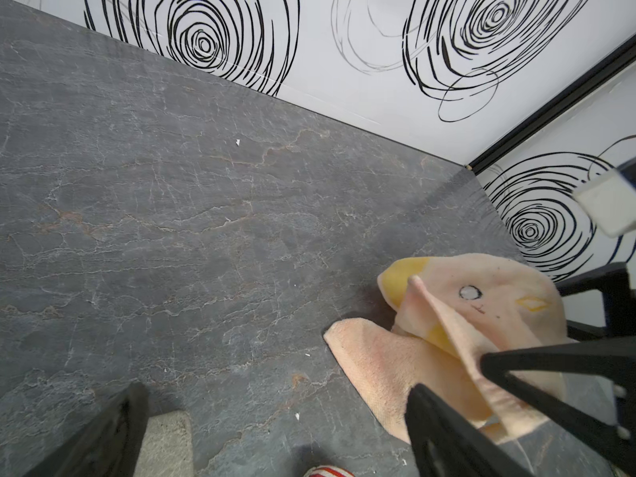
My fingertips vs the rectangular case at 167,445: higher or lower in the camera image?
Higher

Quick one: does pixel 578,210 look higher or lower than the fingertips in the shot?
Higher

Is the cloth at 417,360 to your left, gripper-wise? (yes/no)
No

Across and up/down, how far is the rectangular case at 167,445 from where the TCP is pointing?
2.9 in left / 3.9 in down

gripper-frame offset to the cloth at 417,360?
5.5 in right / 5.3 in down / 5.0 in forward

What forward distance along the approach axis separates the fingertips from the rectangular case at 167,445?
1.4 in

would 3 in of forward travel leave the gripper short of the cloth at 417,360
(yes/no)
Yes

